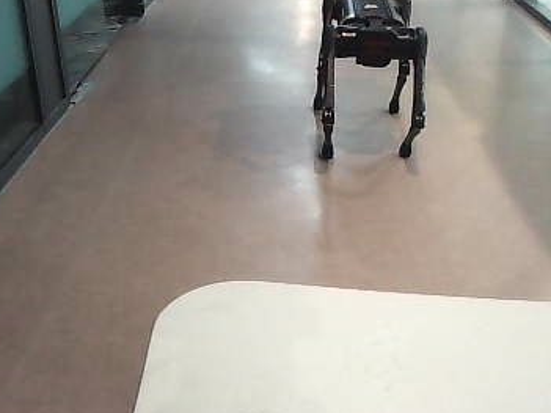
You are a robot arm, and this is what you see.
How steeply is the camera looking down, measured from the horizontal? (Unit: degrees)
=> 29
